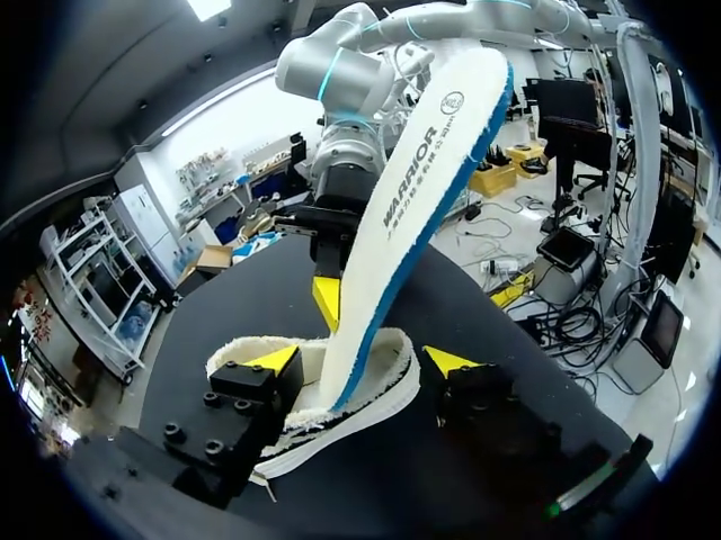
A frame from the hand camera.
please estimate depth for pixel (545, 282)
78.3 cm
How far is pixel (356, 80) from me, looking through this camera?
25.1 cm
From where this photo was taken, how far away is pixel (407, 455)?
15.4 cm
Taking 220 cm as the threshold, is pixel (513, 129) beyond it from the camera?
yes
